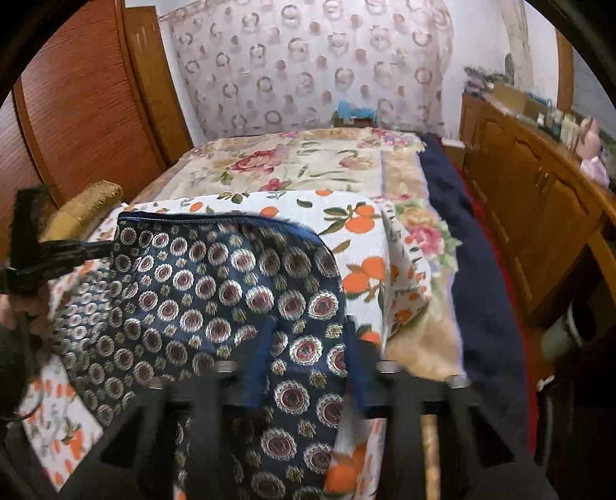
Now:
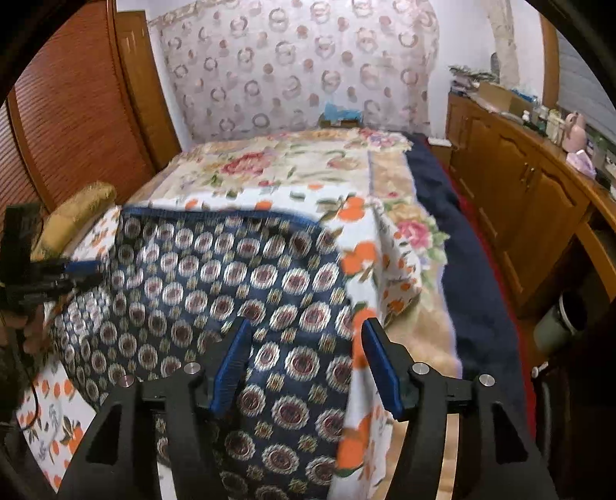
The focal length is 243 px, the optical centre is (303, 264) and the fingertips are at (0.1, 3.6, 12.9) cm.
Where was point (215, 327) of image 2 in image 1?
[210, 349]
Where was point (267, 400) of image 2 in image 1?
[256, 431]
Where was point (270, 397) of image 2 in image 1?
[260, 428]
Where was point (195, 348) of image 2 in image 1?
[191, 368]
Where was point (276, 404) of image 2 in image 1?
[264, 435]
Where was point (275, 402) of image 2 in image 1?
[264, 433]
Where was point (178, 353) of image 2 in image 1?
[173, 371]
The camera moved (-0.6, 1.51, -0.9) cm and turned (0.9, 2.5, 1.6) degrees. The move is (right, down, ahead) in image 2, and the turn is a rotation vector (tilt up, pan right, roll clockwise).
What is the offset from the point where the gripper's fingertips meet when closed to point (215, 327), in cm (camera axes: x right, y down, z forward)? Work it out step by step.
Same point in image 1: (210, 349)
Lens distortion: too large to triangulate
Depth by eye ≈ 14.5 cm
Right of the camera ≈ -5.7 cm
Down from the camera ≈ 4.0 cm
From the fingertips = (right, down, depth) − fingertips = (-5.7, 4.0, 14.5) − (0.1, 3.6, 12.9) = (-5.8, 0.4, 1.6) cm
Is that point where the fingertips would close? no
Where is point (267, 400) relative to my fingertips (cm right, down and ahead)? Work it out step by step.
Same point in image 1: (256, 431)
Lens distortion: too large to triangulate
Depth by eye ≈ 11.1 cm
Right of the camera ≈ -1.8 cm
Down from the camera ≈ 7.0 cm
From the fingertips = (right, down, depth) − fingertips = (-1.8, 7.0, 11.1) − (0.1, 3.6, 12.9) = (-1.9, 3.4, -1.8) cm
Is that point where the fingertips would close? no
